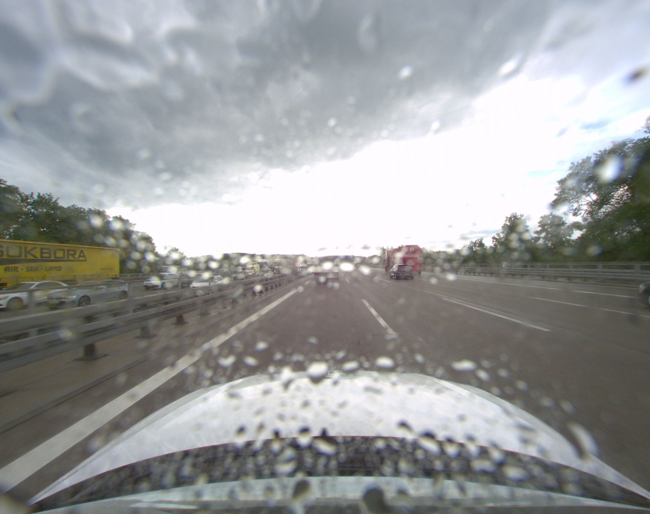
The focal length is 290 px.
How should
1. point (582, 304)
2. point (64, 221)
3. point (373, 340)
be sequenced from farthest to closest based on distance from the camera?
point (64, 221), point (582, 304), point (373, 340)

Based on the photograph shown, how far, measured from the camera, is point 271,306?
10305 millimetres

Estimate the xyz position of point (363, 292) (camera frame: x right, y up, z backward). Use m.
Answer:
(2.02, -1.83, -14.59)

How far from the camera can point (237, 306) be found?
10058 millimetres

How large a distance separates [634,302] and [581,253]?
75.5 ft

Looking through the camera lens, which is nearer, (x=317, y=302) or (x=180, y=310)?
(x=180, y=310)

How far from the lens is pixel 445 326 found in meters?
6.39

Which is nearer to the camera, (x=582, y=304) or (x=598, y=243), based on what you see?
(x=582, y=304)

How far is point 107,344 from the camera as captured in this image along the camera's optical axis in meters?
5.07

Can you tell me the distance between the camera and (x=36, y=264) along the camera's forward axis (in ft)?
67.9

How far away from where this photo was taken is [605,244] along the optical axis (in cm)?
2501

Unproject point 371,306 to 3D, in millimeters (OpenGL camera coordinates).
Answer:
(1640, -1701, -9924)

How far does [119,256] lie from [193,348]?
29.5 metres

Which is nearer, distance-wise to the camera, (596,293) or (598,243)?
(596,293)

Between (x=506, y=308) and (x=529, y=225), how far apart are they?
66896 millimetres

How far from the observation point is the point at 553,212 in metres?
61.3

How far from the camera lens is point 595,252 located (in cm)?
2521

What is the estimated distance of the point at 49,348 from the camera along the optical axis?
3.65 metres

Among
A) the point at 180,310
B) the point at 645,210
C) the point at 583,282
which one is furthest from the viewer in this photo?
the point at 645,210

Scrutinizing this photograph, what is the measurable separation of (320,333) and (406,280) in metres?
19.8

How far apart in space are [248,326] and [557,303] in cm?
1028

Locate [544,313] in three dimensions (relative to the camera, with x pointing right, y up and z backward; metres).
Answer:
(6.32, -1.59, -8.01)

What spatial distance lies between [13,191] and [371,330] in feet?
157
